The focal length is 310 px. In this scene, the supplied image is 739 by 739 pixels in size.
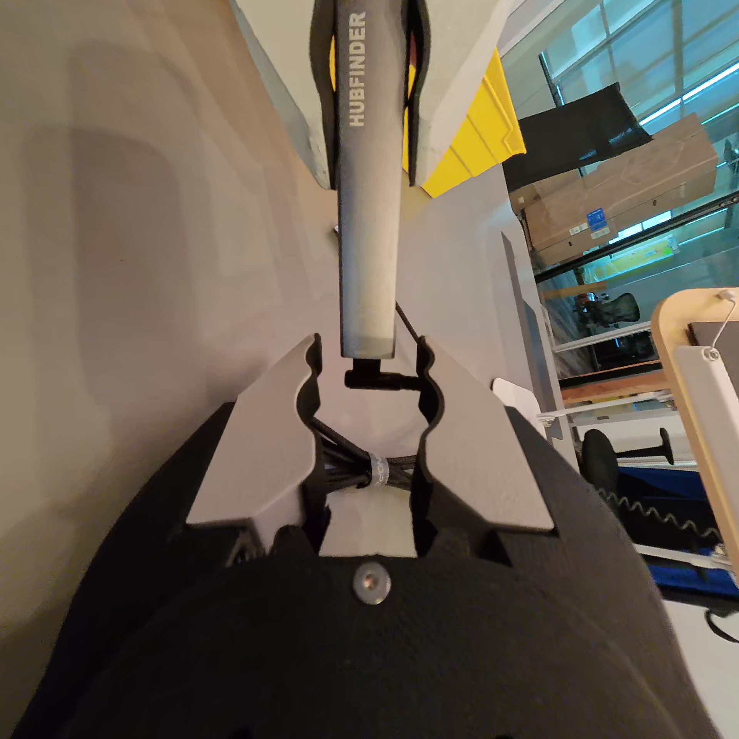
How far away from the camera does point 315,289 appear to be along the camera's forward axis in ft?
0.642

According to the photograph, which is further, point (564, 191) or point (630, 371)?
point (564, 191)

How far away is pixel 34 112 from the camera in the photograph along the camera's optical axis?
11.3cm

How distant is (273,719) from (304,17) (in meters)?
0.136

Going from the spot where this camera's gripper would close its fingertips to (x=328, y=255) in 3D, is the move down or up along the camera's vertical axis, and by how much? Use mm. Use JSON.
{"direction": "up", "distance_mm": 64}

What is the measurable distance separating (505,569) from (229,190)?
0.652 ft

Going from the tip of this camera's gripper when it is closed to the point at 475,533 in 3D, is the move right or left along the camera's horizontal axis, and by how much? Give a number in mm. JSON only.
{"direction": "right", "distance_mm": 21}

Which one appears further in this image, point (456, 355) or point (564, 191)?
point (564, 191)

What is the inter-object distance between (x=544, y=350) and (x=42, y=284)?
0.676 m

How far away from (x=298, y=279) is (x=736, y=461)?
35.4 cm

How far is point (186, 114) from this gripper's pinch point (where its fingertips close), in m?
0.150

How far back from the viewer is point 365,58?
0.088 metres

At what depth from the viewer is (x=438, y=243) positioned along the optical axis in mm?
357

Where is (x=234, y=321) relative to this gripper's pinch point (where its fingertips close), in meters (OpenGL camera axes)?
(-0.066, 0.008, 0.003)

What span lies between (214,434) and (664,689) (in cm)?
9.4

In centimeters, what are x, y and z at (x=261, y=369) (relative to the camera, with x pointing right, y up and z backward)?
(-5.4, 0.0, -15.4)

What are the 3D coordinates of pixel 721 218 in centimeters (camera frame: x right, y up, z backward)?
(464.4, 200.1, -409.5)

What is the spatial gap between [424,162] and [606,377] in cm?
209.0

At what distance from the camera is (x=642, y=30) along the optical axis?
150.09 inches

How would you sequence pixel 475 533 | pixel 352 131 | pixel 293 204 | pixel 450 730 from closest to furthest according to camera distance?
1. pixel 450 730
2. pixel 475 533
3. pixel 352 131
4. pixel 293 204

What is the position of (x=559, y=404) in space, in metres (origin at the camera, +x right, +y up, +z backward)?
(0.356, -0.066, -0.582)

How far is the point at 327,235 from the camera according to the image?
0.713ft

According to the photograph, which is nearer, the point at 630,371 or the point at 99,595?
the point at 99,595

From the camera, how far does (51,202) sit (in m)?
0.110

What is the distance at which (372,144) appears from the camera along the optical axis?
3.73 inches

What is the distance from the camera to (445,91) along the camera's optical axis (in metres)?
0.084

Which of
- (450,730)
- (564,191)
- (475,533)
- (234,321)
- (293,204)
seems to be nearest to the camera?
(450,730)
